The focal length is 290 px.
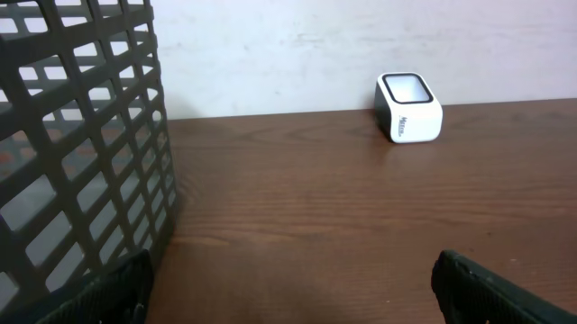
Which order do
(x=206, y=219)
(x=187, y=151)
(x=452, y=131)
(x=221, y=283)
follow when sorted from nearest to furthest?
(x=221, y=283)
(x=206, y=219)
(x=187, y=151)
(x=452, y=131)

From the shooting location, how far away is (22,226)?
12.0 centimetres

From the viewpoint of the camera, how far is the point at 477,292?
74 mm

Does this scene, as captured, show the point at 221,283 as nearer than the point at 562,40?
Yes

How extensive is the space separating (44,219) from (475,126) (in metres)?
0.614

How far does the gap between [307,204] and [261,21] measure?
0.351 m

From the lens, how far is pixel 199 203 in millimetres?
373

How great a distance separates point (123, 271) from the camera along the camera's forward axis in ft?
0.272

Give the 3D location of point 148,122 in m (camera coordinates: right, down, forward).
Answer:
(-0.113, -0.031, 0.231)

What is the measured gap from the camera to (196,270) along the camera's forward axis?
0.945 feet

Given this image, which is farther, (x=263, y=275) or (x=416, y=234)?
(x=416, y=234)

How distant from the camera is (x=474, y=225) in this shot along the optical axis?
1.089 ft

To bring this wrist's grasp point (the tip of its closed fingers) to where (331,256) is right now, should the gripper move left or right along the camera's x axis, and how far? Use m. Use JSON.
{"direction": "right", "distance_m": 0.043}

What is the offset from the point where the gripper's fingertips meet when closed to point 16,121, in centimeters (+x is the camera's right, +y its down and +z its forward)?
(-10.8, -5.0, 2.0)

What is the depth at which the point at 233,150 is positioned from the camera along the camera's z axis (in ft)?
1.584

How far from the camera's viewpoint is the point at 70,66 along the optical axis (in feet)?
0.466

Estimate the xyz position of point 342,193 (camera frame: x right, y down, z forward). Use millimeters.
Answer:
(67, 41, 383)

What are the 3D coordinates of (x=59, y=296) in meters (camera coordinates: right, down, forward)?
(-0.051, 0.030, 0.064)

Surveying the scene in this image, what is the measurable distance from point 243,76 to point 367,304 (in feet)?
1.501

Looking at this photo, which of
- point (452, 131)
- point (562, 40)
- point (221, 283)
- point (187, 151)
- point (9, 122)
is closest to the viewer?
point (9, 122)

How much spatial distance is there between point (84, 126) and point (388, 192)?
33.6cm

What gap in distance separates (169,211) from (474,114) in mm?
585

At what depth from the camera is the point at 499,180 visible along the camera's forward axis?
0.400 metres

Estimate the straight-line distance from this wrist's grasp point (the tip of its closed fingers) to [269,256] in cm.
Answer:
21.7

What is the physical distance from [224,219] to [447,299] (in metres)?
0.291

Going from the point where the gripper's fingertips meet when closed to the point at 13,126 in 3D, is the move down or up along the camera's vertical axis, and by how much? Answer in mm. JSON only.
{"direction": "up", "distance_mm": 48}

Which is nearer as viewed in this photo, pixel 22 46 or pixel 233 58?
pixel 22 46
